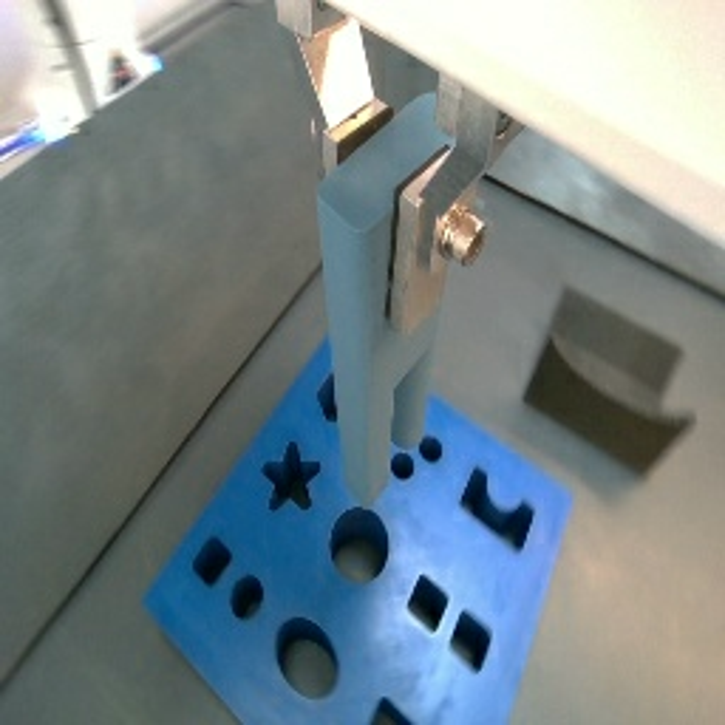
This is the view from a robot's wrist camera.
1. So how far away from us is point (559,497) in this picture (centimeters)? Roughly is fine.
Maybe 34 cm.
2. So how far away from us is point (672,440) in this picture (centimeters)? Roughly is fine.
Maybe 36 cm.
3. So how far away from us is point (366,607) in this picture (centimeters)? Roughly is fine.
Maybe 30 cm.
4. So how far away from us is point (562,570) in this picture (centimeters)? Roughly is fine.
Maybe 36 cm.
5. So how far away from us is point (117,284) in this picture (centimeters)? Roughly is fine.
Maybe 37 cm.
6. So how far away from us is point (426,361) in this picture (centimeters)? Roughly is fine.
Maybe 21 cm.
